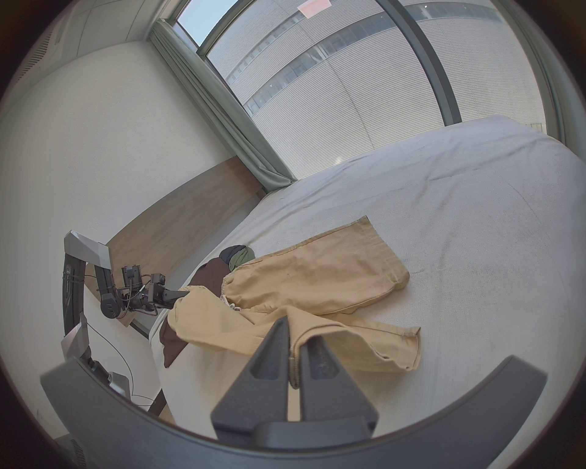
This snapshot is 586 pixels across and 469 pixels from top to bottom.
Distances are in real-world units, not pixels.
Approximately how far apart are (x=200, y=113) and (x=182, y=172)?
656 millimetres

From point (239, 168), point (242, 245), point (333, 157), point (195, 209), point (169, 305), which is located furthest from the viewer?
point (239, 168)

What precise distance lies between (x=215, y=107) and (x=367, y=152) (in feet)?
4.040

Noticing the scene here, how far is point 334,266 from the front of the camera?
1.032ft

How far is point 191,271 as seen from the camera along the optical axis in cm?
89.1

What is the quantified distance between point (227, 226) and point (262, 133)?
0.833 meters

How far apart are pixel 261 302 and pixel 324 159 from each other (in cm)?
116.6

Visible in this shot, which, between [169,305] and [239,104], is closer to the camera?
[169,305]

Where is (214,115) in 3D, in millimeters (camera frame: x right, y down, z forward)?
(-652, -999, 1055)

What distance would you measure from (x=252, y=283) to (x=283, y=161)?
117.1 centimetres

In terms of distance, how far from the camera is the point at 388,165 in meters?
0.580

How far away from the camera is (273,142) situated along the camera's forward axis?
3.994ft

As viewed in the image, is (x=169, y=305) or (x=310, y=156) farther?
(x=310, y=156)

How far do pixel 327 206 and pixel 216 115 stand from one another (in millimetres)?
1244

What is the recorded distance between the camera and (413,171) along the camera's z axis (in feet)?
1.434

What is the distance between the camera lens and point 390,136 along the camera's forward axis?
87.5 centimetres

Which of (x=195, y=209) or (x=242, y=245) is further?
(x=195, y=209)

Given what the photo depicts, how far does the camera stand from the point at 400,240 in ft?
0.910

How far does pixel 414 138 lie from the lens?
676 mm

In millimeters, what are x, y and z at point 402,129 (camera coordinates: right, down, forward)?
(749, -713, 806)

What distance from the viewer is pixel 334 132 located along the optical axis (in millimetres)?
1012

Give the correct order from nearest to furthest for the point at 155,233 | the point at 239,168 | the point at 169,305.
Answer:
1. the point at 169,305
2. the point at 155,233
3. the point at 239,168

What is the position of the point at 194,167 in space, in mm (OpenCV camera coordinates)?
(-749, -519, 1053)
